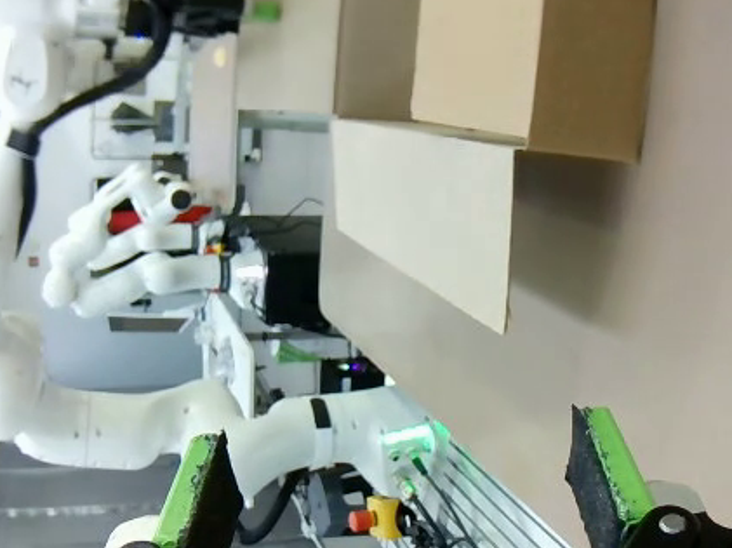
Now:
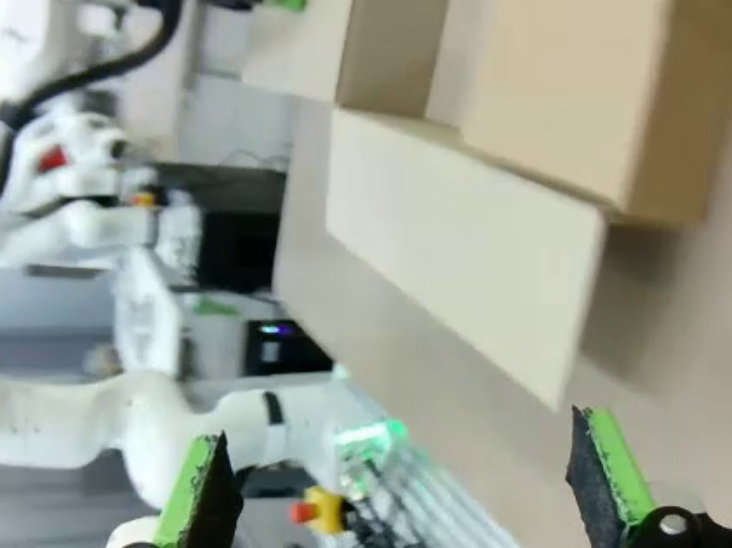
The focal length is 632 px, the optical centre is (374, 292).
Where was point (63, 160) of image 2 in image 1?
[138, 218]
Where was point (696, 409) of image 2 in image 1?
[657, 339]
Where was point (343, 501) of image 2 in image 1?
[399, 506]
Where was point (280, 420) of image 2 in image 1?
[328, 423]
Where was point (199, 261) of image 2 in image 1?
[266, 300]
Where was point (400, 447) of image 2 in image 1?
[445, 446]
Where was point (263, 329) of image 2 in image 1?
[340, 367]
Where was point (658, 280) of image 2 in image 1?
[611, 223]
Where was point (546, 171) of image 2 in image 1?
[475, 128]
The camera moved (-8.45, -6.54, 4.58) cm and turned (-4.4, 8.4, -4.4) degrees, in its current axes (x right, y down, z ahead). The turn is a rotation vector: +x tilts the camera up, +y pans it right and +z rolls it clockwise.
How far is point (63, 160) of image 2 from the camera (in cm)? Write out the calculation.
In image 1: (138, 218)
Lens distortion: too large to triangulate
Depth: about 166.9 cm
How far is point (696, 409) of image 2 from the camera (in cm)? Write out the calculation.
In image 1: (657, 339)
Lens distortion: too large to triangulate
Depth: about 37.8 cm
